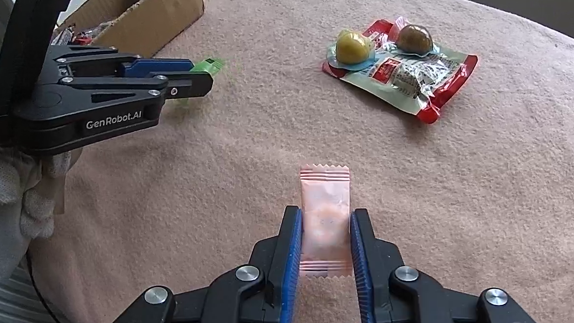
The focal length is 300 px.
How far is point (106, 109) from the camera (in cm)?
11.3
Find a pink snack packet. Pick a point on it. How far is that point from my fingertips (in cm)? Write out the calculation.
Where the fingertips would meet: pixel (324, 221), depth ≈ 12.9 cm
Pink snack packet: pixel (325, 217), depth ≈ 11.9 cm
Forward = object depth − fingertip depth = 11.9 − 12.9 = -1.0 cm
Right of the fingertips ≈ 0.0 cm
Down from the fingertips ≈ -0.5 cm
Total distance = √(forward² + right² + down²) = √((-1.0)² + 0.0² + (-0.5)²) = 1.1 cm
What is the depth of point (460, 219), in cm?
15.2
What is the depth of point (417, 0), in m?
0.270
